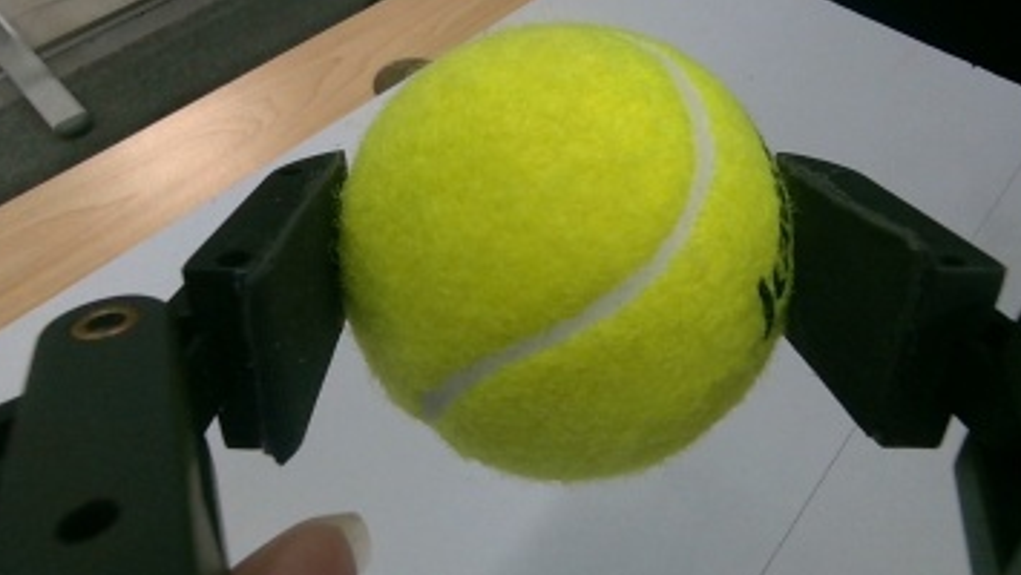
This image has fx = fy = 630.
Set the gripper width for the yellow-green tennis ball: how wide is it?
roughly 7 cm
Guess how far the yellow-green tennis ball is from the lens.
Approximately 8 cm.
